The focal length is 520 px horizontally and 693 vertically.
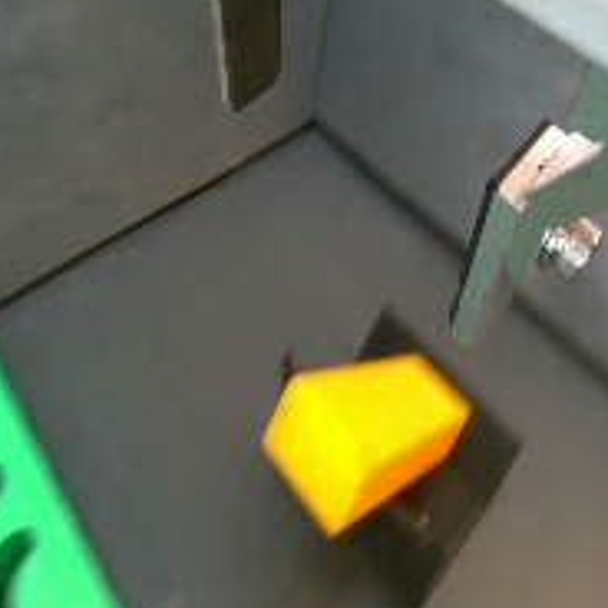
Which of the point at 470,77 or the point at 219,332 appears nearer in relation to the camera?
the point at 219,332

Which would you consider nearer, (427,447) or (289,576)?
(427,447)

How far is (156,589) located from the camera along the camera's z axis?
0.307 meters

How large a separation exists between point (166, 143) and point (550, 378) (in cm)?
36.2

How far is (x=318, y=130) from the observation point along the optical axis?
561mm

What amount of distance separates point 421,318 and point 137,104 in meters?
0.285

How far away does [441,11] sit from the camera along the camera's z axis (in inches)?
19.70

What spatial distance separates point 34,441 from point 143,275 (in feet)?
0.426

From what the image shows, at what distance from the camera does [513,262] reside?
0.108m

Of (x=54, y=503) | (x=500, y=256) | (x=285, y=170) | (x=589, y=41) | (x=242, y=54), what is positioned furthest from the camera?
(x=285, y=170)

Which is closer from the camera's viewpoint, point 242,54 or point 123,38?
point 242,54

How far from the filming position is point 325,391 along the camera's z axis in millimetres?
247

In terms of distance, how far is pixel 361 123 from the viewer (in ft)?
1.750

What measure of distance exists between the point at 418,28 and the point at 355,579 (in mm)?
396

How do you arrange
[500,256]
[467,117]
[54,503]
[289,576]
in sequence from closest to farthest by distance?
[500,256] < [54,503] < [289,576] < [467,117]

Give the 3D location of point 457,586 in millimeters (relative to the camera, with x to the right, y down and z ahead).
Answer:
(94, 130, 317)

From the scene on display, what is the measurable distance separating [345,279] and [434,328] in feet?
0.269

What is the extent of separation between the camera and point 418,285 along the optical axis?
0.451m

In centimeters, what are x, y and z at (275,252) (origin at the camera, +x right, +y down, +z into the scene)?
(-2.5, -3.4, 46.1)

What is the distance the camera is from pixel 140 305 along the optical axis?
1.374 ft

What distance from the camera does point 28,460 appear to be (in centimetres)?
28.9

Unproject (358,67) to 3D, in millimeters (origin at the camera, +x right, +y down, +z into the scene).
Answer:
(58, -188, 541)

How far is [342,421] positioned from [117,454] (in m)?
0.188
